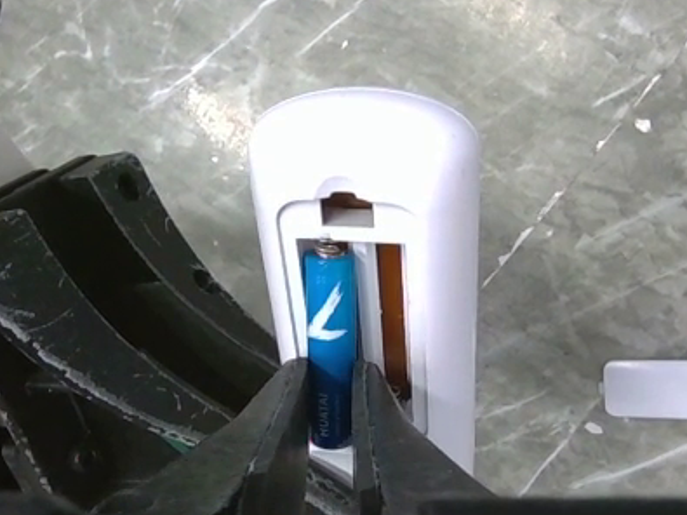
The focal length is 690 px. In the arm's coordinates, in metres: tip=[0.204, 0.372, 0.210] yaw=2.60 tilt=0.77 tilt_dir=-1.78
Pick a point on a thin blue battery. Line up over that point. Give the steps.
Thin blue battery: at (327, 267)
Where the gripper would land: (329, 375)
Error right in the picture ≈ 0.003 m
Error up in the picture ≈ 0.025 m
Picture right, in the arm's axes = (cos(yaw), sin(yaw)) = (cos(2.60), sin(2.60)) = (-0.857, 0.516)
Picture up, in the arm's axes = (-sin(yaw), cos(yaw)) = (-0.516, -0.857)
Move = error right * picture right + error up * picture up = 0.003 * (-0.857, 0.516) + 0.025 * (-0.516, -0.857) = (-0.015, -0.020) m
New position = tip + move = (0.204, 0.372) + (-0.015, -0.020) = (0.189, 0.352) m
Length of the move = sqrt((-0.015)^2 + (-0.020)^2) = 0.025 m
Lined up before the move (within 0.02 m)? 0.025 >= 0.02, so no
